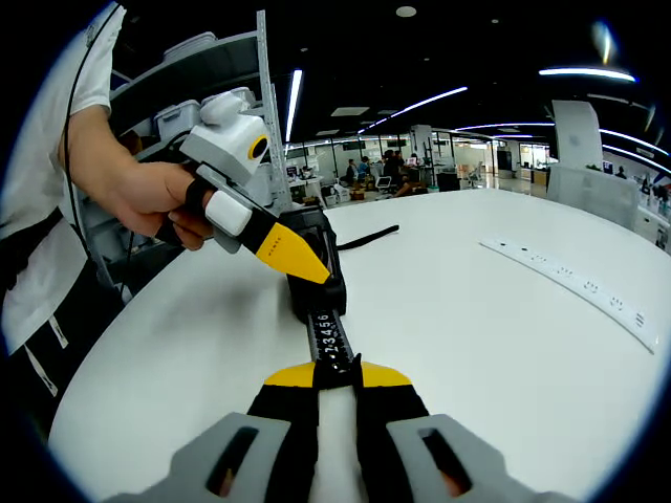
[request] Would you say the point at [526, 242] is behind the point at [320, 152], depth-wise, from the camera's view?
[A] Yes [B] No
[reply] [B]
[request] Which is the far one, the point at [159, 297] or the point at [477, 269]?
[A] the point at [477, 269] [B] the point at [159, 297]
[reply] [B]
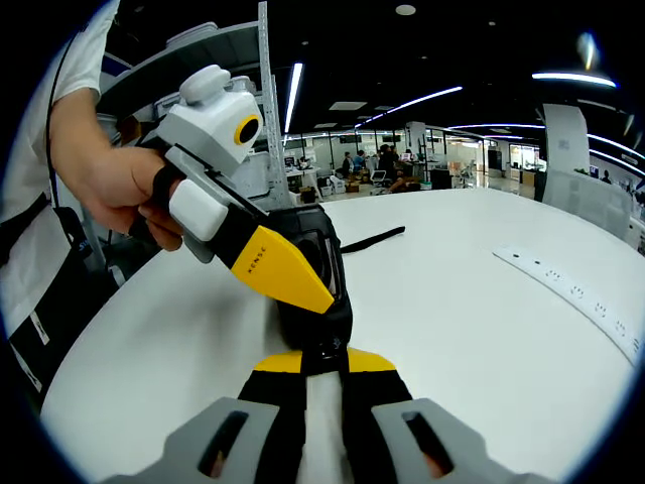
[request] Which is the far one, the point at [158, 270] or the point at [291, 298]?
[A] the point at [158, 270] [B] the point at [291, 298]
[reply] [A]
